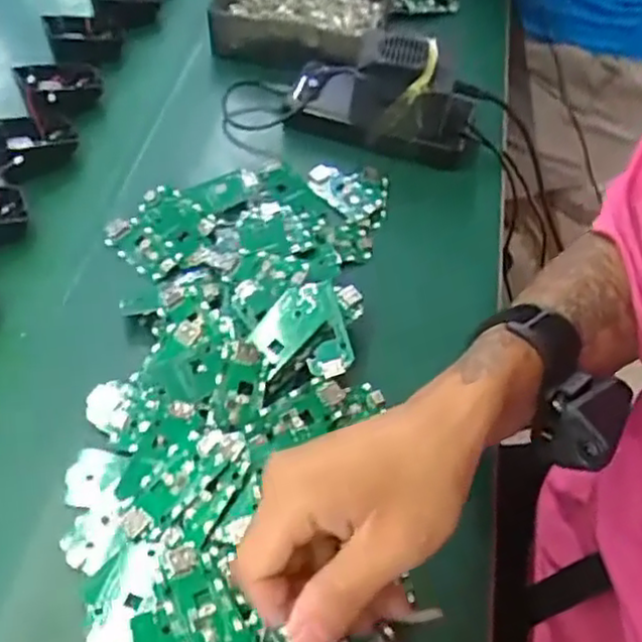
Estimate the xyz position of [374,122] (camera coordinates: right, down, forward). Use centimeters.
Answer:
(4.3, -15.9, 56.6)

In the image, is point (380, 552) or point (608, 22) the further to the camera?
point (608, 22)

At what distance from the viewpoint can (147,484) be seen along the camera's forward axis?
0.389 metres

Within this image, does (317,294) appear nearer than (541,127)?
Yes

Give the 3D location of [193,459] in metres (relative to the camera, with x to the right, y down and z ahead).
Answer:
(-0.071, 0.077, 0.392)

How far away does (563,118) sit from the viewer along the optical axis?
0.879 metres

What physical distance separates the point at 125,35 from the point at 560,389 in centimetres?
54.5

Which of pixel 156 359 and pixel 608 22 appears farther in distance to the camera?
pixel 608 22

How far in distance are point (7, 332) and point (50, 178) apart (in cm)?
14.4

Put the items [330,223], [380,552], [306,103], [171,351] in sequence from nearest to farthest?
1. [380,552]
2. [171,351]
3. [330,223]
4. [306,103]

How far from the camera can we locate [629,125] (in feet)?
2.850

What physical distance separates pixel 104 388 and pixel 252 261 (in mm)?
128

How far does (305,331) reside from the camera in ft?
1.441

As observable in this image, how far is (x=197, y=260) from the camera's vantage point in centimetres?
49.9

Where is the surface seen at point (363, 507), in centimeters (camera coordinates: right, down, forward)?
(1.7, 7.5, 28.2)

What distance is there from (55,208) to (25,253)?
4.7 cm

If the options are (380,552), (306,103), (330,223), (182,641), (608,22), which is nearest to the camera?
(380,552)

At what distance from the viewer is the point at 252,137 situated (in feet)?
2.015

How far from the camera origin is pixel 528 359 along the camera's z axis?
1.157 ft

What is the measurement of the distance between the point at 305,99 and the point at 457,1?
10.70 inches

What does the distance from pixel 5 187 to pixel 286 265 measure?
0.762 feet

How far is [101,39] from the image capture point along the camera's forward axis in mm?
658

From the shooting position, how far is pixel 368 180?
0.564 metres
